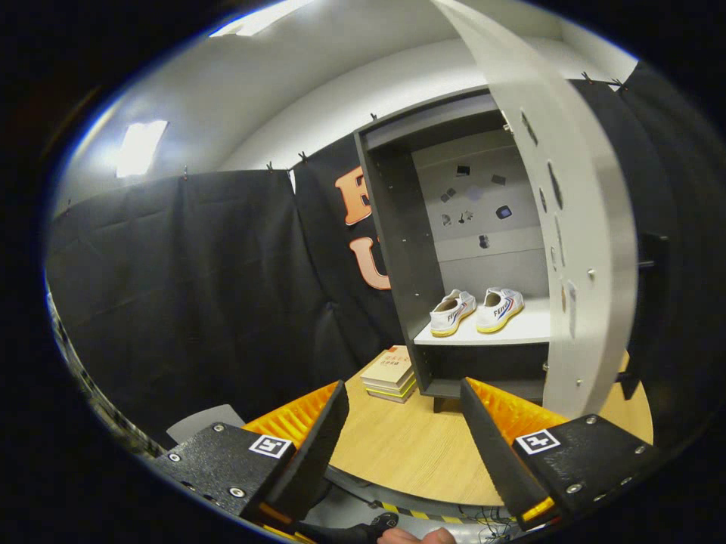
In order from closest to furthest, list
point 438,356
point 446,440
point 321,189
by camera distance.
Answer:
point 446,440 → point 438,356 → point 321,189

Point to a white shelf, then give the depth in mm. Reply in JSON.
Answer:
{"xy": [513, 329], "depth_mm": 457}

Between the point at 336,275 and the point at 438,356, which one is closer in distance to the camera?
the point at 438,356

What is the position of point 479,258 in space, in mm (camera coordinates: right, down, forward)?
(349, -51, 687)

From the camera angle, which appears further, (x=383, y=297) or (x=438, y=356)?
(x=383, y=297)

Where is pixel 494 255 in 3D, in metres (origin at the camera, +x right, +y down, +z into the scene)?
(0.385, -0.061, 0.655)

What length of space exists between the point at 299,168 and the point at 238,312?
0.927 metres

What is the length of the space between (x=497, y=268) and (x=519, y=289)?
0.324 ft

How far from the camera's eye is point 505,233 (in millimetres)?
623

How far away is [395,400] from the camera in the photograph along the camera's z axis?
0.692 meters

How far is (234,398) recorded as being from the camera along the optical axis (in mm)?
859

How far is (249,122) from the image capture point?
1676 millimetres

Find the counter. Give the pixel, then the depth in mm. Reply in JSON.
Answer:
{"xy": [414, 454], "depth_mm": 443}

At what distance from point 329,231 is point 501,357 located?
0.964 m

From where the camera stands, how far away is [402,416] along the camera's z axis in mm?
613

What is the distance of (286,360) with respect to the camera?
1082mm

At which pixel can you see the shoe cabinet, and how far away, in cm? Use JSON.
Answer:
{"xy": [401, 250], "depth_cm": 57.6}

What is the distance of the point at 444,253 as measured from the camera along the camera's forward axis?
2.481 feet

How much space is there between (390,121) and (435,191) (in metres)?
0.323

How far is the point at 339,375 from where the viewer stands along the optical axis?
3.943 feet
